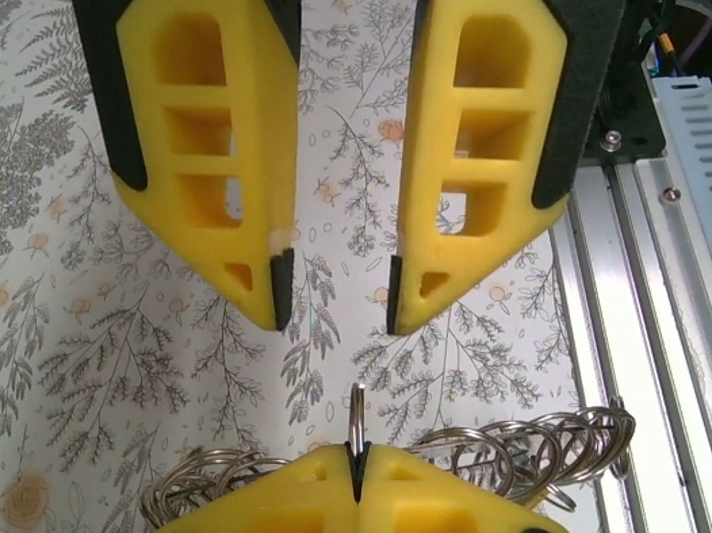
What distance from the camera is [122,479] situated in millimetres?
293

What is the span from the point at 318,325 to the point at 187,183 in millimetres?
239

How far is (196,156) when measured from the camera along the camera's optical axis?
0.280 ft

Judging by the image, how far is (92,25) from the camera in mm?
77

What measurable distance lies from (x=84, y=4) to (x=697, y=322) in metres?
0.331

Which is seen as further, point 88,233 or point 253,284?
point 88,233

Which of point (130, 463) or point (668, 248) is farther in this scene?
point (668, 248)

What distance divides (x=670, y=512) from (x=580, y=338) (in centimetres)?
9.6

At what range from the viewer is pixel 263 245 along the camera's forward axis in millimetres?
91

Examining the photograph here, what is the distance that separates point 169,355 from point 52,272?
0.375 ft

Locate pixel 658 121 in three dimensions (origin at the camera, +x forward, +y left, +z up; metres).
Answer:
(0.354, -0.201, 0.097)

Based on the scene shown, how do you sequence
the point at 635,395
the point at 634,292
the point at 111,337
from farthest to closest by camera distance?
1. the point at 111,337
2. the point at 634,292
3. the point at 635,395

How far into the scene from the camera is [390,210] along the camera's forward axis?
35.4cm

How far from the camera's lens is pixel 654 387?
28.7cm

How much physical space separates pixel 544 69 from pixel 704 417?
0.904 ft

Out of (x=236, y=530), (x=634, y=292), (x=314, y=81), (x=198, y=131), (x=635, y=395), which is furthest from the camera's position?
(x=314, y=81)

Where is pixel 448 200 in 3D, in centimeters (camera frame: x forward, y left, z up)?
(35.3, -6.1, 4.3)

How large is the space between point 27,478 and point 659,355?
14.55 inches

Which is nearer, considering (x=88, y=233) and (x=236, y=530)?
(x=236, y=530)

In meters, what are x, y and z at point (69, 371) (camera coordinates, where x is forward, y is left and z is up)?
(0.326, 0.181, -0.066)

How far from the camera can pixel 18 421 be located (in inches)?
12.39

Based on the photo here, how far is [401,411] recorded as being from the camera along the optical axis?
0.965ft

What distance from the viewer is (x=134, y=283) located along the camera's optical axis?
350 mm
